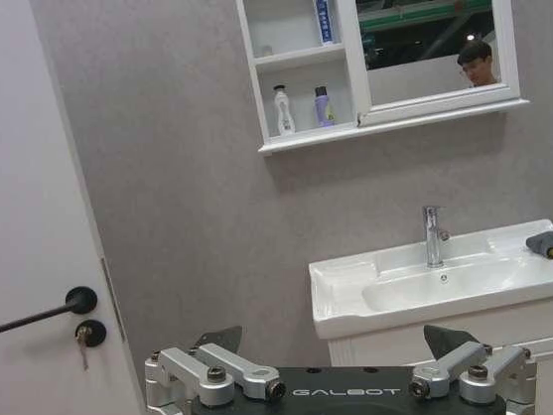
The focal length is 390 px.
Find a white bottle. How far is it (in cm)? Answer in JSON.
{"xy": [286, 123], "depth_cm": 32.9}
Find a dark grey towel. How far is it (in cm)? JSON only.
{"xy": [548, 243], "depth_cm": 31.7}
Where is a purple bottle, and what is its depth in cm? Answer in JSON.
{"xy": [326, 118], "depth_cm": 33.1}
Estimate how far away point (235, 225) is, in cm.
35.4
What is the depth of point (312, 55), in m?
0.317
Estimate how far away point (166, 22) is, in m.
0.324
